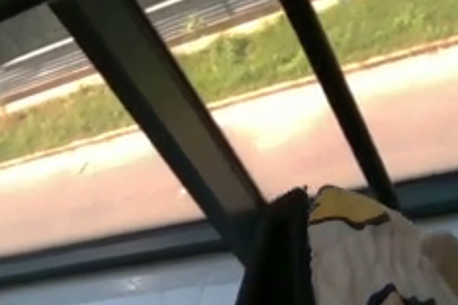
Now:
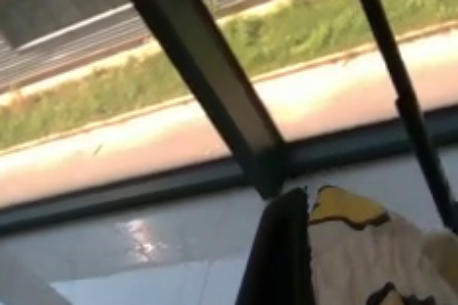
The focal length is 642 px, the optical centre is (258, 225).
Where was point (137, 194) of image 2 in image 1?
[112, 256]
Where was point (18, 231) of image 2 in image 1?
out of view
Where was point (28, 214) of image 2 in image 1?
out of view
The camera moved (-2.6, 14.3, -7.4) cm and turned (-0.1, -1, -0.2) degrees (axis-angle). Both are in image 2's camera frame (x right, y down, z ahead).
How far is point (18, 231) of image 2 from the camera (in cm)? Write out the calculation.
Match in image 1: out of view, so can't triangulate
Depth by eye ≈ 185.9 cm
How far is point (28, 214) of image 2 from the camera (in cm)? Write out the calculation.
Match in image 1: out of view, so can't triangulate
Depth by eye ≈ 182.6 cm
